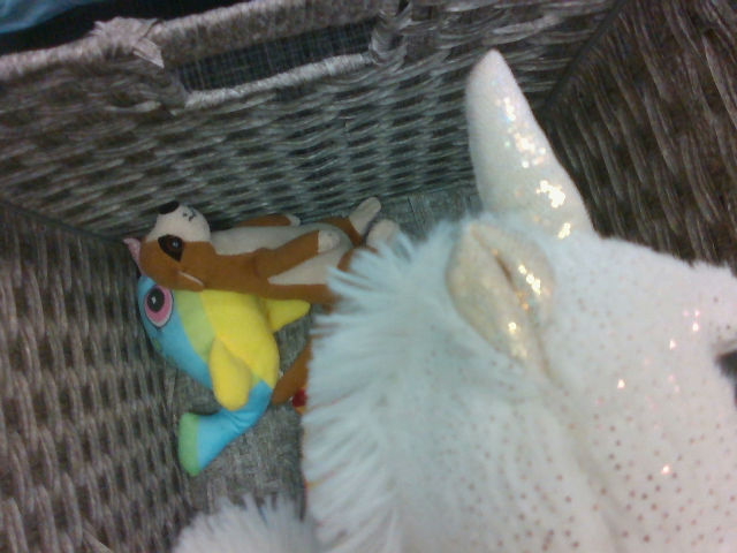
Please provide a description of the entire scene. The view looks down into a grey woven basket that holds several plush toys. A large white plush with a glittery horn and a fluffy mane, resembling a unicorn, fills much of the right side. To its left, a brown and cream plush animal lies on top of a blue, yellow and green plush toy.
Between the blue-and-yellow plush at column 219, row 335 and the surface at column 273, row 451, which is at greater depth? the surface at column 273, row 451
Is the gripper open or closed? This cannot be determined, as no gripper is visible in the photo.
Give me the range from the camera to the surface at column 176, row 214. about 15 inches
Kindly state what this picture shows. The picture shows a grey woven basket containing plush toys, including a large white unicorn-like one, a brown and cream animal, and a blue and yellow toy.
